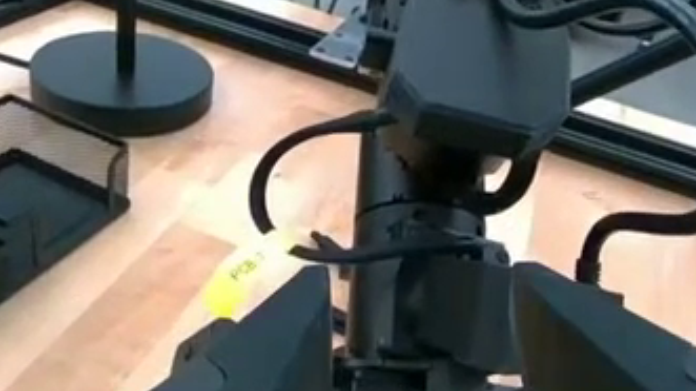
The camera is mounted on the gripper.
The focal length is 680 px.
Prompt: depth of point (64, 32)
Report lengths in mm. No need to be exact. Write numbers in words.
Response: Six hundred seventy-five millimetres.

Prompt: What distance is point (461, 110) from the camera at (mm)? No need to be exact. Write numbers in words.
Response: Two hundred fifteen millimetres.

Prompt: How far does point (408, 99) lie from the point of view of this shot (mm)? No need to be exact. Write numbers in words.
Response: Two hundred eighteen millimetres.

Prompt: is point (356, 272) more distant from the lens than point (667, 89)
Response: No.

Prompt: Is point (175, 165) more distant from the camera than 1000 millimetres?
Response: No.

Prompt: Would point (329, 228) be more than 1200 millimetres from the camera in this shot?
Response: No.

